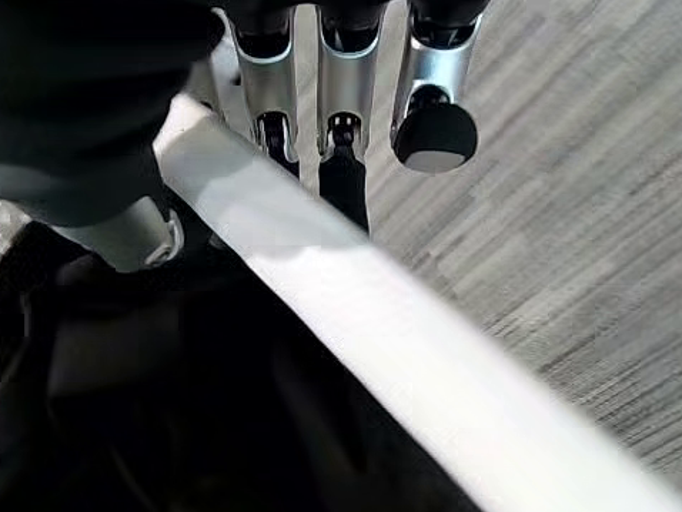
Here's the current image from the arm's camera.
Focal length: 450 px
Input: Find the depth of the spot at (154, 131).
Output: Approx. 2.7 in
Input: I'm checking: the spot at (206, 161) further than 2 in from the camera?
Output: Yep
Input: Please tell me the depth of the spot at (654, 357) as seen from the camera.
Output: Approx. 26.0 in
